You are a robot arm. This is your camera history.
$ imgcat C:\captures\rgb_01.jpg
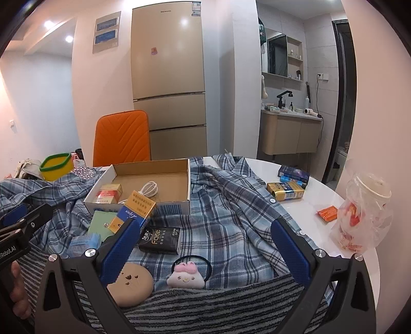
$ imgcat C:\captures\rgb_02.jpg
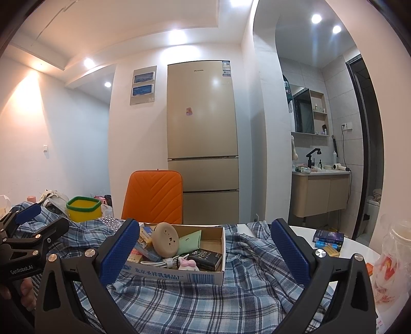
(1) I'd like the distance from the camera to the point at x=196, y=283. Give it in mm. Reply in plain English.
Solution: Estimated at 233 millimeters.
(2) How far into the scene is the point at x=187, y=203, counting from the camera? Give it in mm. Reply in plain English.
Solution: Close to 1159 millimeters.
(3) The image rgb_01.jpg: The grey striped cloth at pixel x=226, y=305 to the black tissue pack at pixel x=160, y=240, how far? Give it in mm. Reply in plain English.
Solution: The distance is about 142 millimeters.
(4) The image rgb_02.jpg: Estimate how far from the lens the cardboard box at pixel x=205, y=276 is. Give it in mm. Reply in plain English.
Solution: I'd estimate 232 millimeters.
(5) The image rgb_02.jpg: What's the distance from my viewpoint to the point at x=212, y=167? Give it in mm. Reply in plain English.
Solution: Somewhere near 1132 millimeters.
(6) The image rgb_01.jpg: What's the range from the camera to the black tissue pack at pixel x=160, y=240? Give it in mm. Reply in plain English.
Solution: Maybe 221 millimeters.
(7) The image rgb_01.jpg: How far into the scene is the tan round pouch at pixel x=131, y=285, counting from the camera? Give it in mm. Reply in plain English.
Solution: The depth is 142 millimeters.
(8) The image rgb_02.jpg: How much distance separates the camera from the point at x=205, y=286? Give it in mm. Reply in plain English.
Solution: Roughly 221 millimeters.
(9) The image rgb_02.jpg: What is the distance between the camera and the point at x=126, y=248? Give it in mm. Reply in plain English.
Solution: The camera is 84 millimeters from the point at x=126, y=248.
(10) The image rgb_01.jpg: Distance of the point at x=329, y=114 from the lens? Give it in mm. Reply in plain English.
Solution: About 1306 millimeters.
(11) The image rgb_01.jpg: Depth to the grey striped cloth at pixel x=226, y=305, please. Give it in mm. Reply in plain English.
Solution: Approximately 116 millimeters.
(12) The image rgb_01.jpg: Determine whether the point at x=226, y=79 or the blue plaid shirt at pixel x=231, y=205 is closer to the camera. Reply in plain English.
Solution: The blue plaid shirt at pixel x=231, y=205 is closer to the camera.
